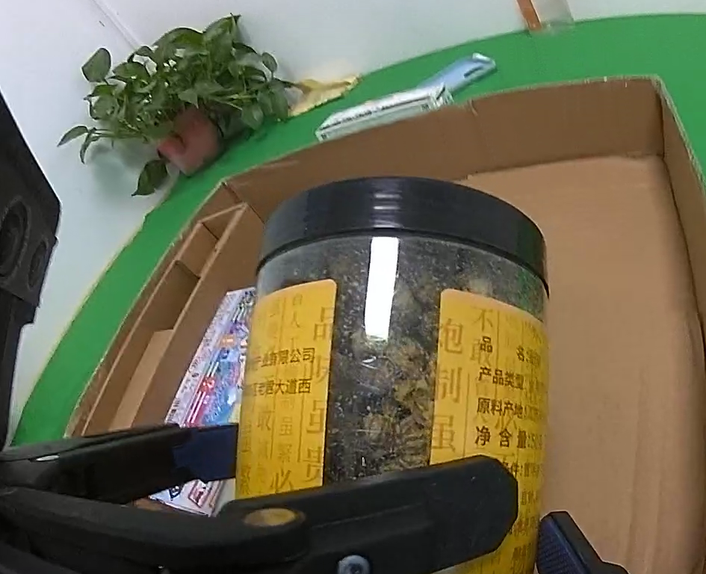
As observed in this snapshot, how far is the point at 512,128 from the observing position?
0.31 meters

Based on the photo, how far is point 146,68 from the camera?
37.35 inches

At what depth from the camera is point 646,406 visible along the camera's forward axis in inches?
6.80

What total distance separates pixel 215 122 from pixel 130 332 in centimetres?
84.2

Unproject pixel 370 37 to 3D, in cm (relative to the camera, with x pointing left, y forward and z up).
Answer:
(-2.3, 78.7, 47.8)

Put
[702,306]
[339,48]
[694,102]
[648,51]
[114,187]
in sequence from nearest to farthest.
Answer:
[702,306] < [694,102] < [648,51] < [339,48] < [114,187]

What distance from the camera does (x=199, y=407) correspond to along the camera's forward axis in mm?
291

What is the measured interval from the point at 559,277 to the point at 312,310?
0.19 m

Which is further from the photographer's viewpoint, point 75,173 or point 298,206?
point 75,173

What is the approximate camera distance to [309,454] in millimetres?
93

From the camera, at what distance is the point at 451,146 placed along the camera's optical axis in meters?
0.34

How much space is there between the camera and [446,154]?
346mm

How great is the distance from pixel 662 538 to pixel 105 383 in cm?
39.9

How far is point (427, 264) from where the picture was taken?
102 millimetres

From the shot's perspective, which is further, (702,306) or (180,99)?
(180,99)

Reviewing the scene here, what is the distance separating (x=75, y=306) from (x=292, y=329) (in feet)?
3.56

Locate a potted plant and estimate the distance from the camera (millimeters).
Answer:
(181, 80), 937 millimeters

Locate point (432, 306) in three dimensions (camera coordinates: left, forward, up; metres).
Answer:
(-0.017, 0.099, -0.004)
